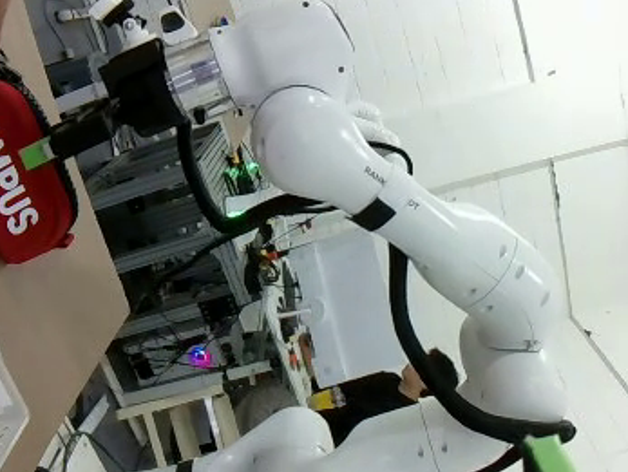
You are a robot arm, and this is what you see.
How far is the pouch seen at 11,179 to pixel 585,405? Roughly is fine. -> roughly 337 centimeters
If I'm looking through this camera, how far away is pixel 455,76? Roughly is fine. -> roughly 372 centimeters
The pouch seen at 11,179 is how far from the camera? Roughly is fine. -> roughly 61 centimeters
From where this photo was taken, how far away is pixel 237,263? Roughly is fine. -> roughly 250 centimeters
